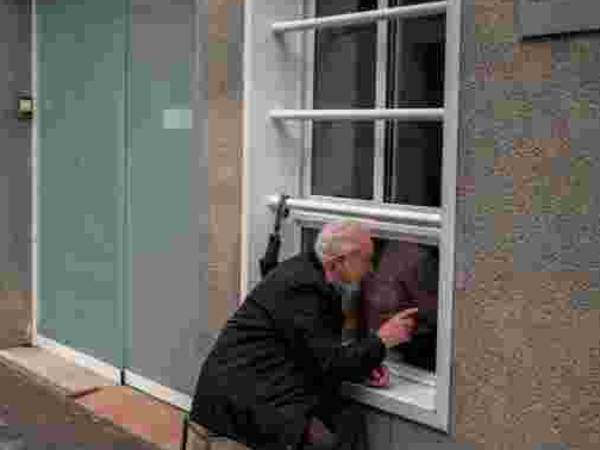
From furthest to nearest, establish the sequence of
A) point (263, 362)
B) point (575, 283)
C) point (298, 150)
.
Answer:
1. point (298, 150)
2. point (263, 362)
3. point (575, 283)

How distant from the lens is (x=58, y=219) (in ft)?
28.3

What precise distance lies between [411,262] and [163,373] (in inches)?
103

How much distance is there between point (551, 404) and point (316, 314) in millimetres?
979

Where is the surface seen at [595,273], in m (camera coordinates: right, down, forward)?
(0.91, 0.15, 3.99)

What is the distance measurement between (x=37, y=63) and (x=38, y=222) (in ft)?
3.73

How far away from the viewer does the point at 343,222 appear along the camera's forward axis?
4761 millimetres

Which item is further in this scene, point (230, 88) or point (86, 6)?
point (86, 6)

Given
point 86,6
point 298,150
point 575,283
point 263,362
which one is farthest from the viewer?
point 86,6

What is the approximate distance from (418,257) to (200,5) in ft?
6.27

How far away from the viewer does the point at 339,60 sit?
5590mm

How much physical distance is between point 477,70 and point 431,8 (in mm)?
455

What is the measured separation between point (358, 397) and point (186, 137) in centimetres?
242

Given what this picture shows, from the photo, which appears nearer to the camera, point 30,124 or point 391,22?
point 391,22

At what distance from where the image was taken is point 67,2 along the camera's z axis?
27.7 ft

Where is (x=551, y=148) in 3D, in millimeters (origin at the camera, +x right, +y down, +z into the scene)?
(807, -246, 4138)

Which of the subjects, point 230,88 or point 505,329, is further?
point 230,88

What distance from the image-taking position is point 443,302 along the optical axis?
4604 millimetres

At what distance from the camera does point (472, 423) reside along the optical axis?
4487mm

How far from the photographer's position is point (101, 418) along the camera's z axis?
281 inches

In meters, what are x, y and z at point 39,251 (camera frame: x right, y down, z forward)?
(-1.88, 0.19, 8.94)

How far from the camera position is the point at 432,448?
4673 millimetres

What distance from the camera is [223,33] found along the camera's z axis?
19.7 feet
